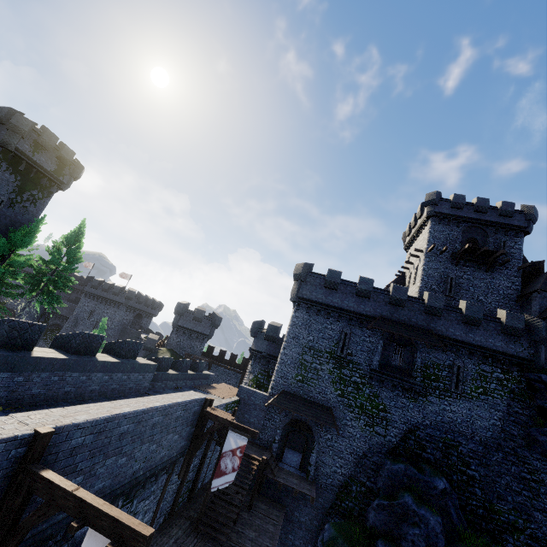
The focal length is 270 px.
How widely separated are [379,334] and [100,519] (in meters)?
23.2

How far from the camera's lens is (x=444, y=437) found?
21.1 metres

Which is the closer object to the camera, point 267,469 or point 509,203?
point 267,469

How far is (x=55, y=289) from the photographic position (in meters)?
29.2

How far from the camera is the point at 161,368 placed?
1806 centimetres

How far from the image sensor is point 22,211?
2919cm

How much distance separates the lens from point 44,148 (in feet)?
95.5

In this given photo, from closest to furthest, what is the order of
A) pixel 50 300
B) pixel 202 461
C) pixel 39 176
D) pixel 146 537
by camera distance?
pixel 146 537 → pixel 202 461 → pixel 50 300 → pixel 39 176

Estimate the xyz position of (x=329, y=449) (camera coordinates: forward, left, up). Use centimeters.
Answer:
(2222, -455, -1427)

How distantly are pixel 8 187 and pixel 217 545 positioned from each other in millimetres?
35631

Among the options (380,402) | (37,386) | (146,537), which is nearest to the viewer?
(146,537)

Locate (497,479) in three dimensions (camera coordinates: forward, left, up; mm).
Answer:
(19562, -15986, -14764)

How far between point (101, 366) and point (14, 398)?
333 cm

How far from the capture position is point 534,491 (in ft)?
62.1

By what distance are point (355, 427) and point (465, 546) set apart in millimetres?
8519

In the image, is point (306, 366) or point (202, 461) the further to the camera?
point (306, 366)

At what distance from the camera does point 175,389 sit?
19.5 metres

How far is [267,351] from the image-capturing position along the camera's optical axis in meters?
30.0

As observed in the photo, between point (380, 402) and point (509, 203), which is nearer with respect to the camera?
point (380, 402)

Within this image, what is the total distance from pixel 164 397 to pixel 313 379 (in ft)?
49.2

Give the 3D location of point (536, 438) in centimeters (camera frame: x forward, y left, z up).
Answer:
(2005, -1926, -1212)

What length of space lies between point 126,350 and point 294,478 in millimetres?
16232

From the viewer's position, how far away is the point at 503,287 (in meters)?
29.5
